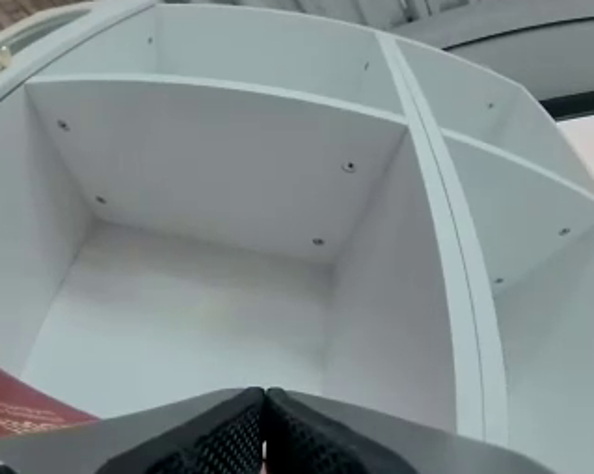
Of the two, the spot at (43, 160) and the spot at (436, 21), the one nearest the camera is the spot at (43, 160).
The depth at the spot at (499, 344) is 5.0 in.
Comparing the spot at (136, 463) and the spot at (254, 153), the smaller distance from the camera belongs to the spot at (136, 463).
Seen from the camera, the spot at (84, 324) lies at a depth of 12.4 in.
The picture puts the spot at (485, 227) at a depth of 12.6 in.
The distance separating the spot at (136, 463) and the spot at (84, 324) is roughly 14.8 in.
